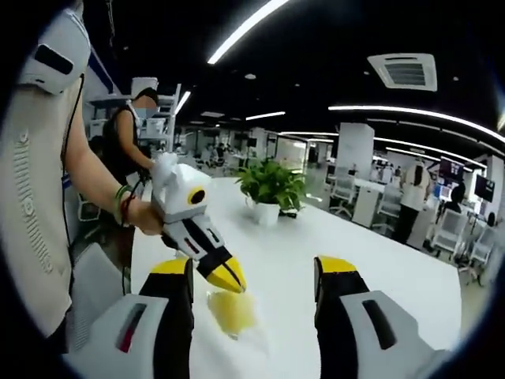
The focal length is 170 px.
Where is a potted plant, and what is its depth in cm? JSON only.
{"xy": [272, 185], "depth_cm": 78.8}
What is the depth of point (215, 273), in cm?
18.3
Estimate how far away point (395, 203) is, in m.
2.160
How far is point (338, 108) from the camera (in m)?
3.661
